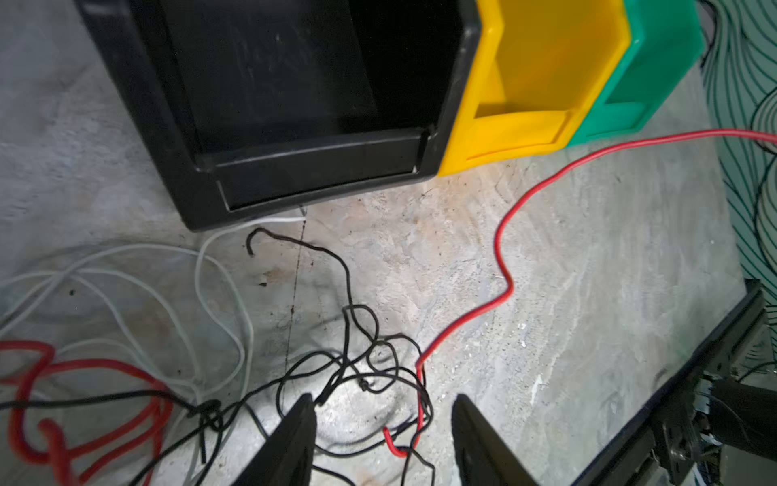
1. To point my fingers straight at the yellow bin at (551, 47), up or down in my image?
up
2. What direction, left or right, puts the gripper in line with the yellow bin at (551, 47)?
right
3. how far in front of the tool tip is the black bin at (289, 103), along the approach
approx. 10.4 centimeters
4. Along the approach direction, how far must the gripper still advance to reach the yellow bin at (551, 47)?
approx. 15.8 centimeters
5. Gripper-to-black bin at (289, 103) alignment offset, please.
4.8 centimeters left and 8.8 centimeters up
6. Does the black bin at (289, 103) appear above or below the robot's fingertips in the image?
above
